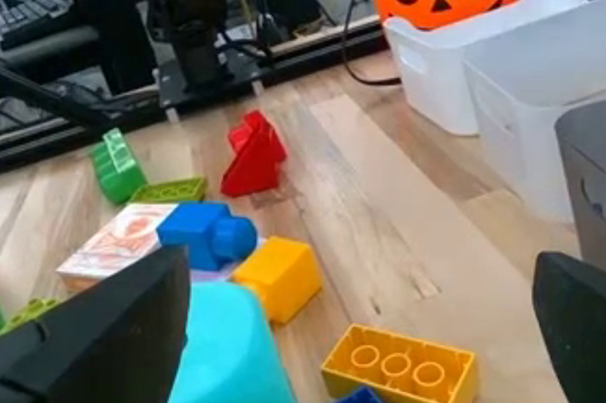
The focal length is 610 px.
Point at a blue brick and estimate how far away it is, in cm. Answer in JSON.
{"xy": [184, 229], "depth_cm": 38.6}
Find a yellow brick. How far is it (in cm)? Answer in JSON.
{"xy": [279, 270], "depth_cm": 34.6}
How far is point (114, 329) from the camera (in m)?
0.075
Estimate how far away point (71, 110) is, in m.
0.701
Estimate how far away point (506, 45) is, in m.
0.450
